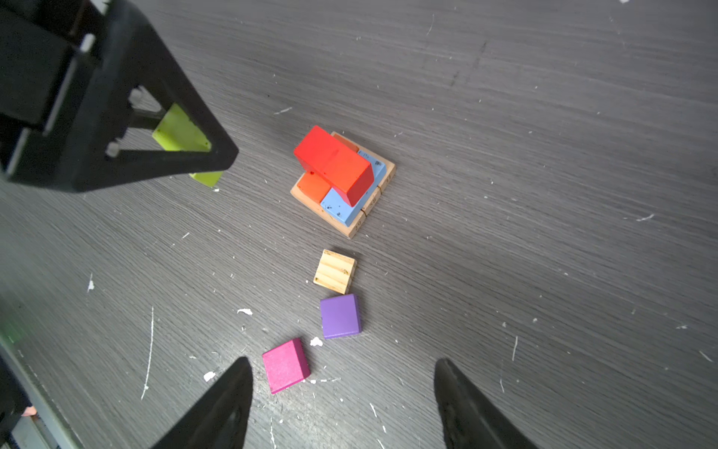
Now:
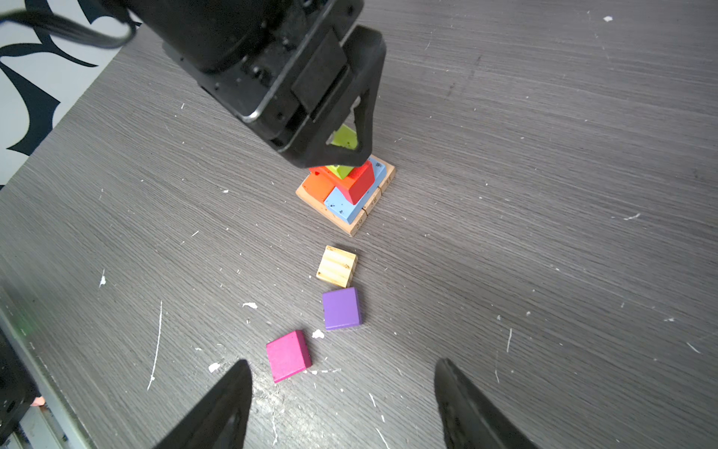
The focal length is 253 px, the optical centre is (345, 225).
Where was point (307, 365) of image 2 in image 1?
[306, 375]
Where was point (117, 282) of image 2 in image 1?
[106, 287]
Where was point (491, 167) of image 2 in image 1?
[497, 164]
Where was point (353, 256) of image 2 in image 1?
[352, 260]
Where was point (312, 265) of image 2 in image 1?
[309, 269]
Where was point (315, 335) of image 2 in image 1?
[313, 342]
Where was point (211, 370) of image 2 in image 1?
[206, 379]
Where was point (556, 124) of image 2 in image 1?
[566, 117]
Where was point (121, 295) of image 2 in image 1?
[111, 301]
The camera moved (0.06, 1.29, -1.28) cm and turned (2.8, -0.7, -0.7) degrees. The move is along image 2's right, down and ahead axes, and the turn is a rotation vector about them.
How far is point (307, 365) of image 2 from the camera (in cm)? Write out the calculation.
Match in image 1: (306, 375)
Lens distortion: small, but non-square pixels can throw off triangulation
Depth ≈ 21.1 cm
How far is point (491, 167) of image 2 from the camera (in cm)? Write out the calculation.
Match in image 1: (497, 164)
Lens distortion: small
With the camera's turn undone = (497, 164) rotated by (-2.8, 0.7, 0.7) degrees = (500, 178)
Shift in y = 178 − 167 = 11 px
Pixels from centre = 178 − 225 = -47 px
Depth = (focal length × move down − pixels from centre × move ahead) / shift = (253 × 1.29 − (-47) × (-1.28)) / 11 = (326.37 − 60.16) / 11 = 266.21 / 11 = 24.2 cm
